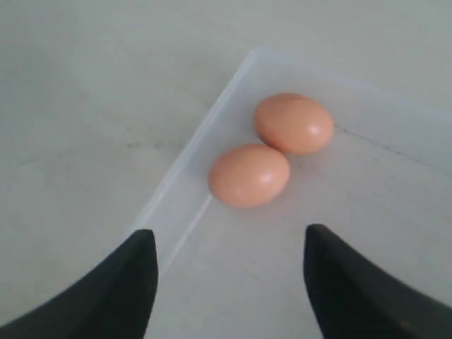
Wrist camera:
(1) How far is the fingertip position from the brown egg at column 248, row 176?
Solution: 11.2 cm
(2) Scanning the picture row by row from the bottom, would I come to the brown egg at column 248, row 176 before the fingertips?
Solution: no
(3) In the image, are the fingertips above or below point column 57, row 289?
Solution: above
